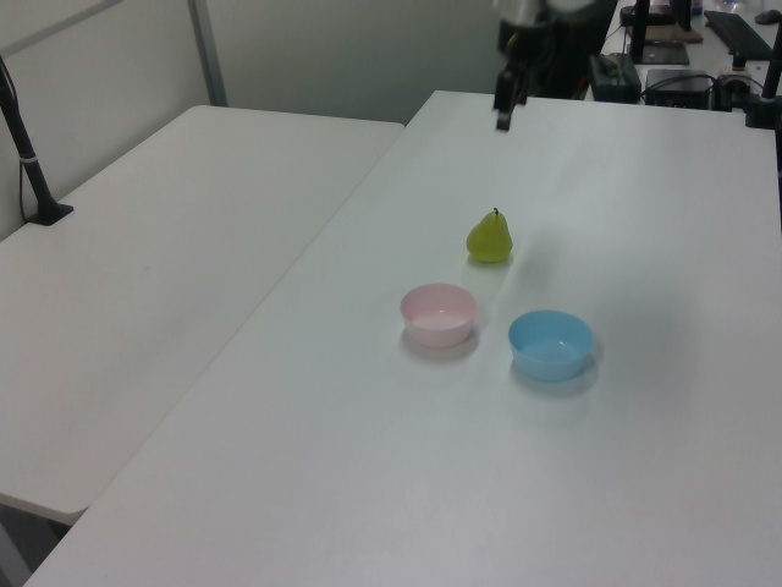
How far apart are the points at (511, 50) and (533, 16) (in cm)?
6.3
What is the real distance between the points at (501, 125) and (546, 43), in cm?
13.6
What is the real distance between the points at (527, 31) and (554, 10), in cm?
12.3
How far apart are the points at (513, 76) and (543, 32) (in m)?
0.07
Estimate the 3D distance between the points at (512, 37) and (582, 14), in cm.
16.3
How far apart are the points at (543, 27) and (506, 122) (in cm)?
14.8
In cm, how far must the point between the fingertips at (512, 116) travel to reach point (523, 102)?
4.4
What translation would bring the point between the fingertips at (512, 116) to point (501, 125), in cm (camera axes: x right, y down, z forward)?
-2.4, 2.4, -4.4
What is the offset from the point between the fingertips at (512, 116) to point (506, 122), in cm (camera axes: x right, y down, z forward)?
-1.8, 2.2, -5.2
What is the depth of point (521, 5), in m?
1.04
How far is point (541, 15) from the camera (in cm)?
104.8
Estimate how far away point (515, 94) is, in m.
1.13
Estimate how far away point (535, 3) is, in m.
1.04
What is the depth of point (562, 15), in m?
0.96
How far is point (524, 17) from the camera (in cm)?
105.4
